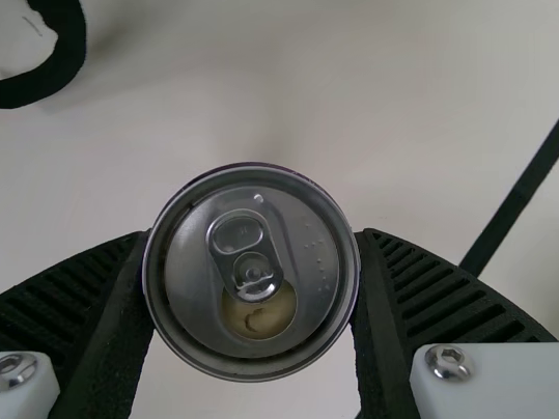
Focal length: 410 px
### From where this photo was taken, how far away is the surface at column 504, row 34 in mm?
352

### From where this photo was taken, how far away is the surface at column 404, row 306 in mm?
85

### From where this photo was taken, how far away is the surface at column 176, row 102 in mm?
334

